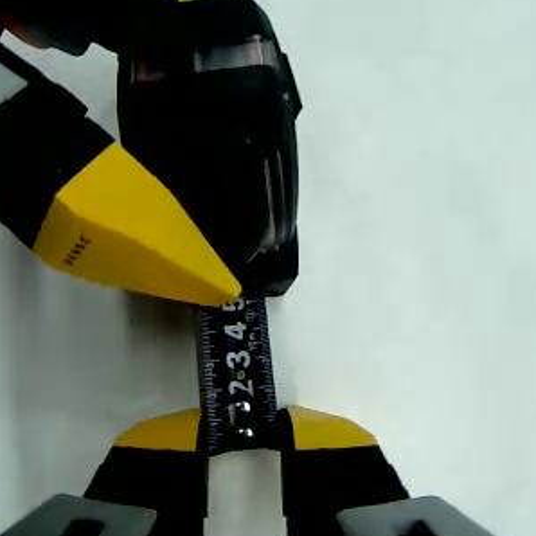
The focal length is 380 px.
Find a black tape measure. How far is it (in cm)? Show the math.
Position in the image: (236, 375)
Edge pixels: (200, 377), (272, 375)
Size in pixels = √((272 - 200)² + (377 - 375)²) = 72 px
Real size ≈ 2.3 cm
Distance = focal length · real size / size in pixels = 380 · 2.3 / 72 = 12.1 cm
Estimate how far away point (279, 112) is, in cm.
8.5
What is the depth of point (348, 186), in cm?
16.1
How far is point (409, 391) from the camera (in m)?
0.126
